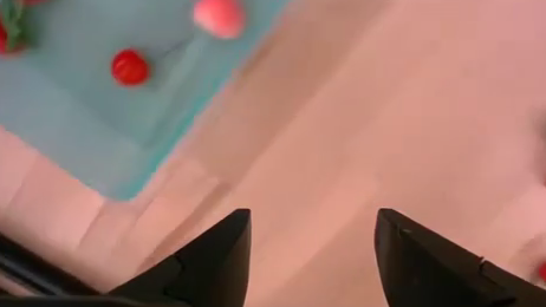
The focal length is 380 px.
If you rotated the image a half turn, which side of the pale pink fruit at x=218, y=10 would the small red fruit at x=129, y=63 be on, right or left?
right

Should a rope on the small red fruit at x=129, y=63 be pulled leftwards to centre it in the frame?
no

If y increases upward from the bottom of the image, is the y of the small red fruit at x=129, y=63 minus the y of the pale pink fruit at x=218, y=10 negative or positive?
negative

